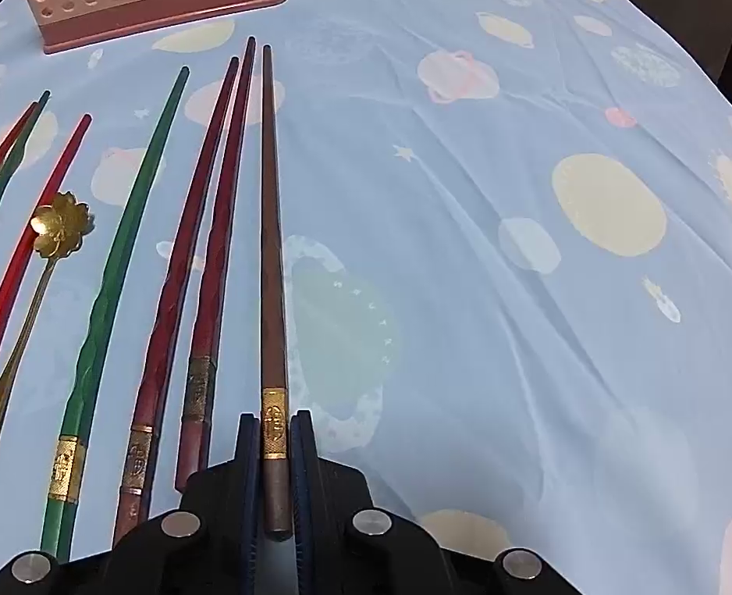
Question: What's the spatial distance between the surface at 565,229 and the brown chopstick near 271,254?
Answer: The actual distance between the surface at 565,229 and the brown chopstick near 271,254 is close to 107mm.

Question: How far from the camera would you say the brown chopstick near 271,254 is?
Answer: From the lens, the brown chopstick near 271,254 is about 158mm away.

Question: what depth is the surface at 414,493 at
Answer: By my estimate, the surface at 414,493 is 117mm from the camera.

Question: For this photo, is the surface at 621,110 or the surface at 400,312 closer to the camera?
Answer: The nearer to the camera, of the surface at 621,110 and the surface at 400,312, is the surface at 400,312.

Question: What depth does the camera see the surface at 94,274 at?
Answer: The surface at 94,274 has a depth from the camera of 153mm.

